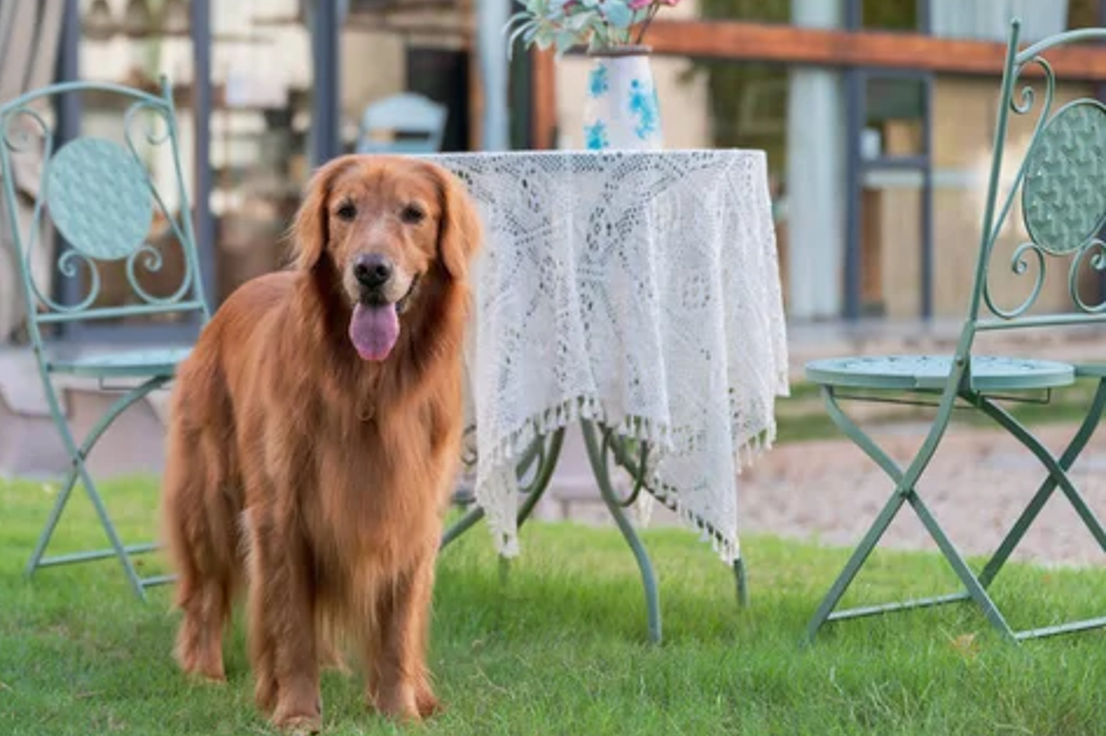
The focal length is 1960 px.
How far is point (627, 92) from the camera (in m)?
4.55
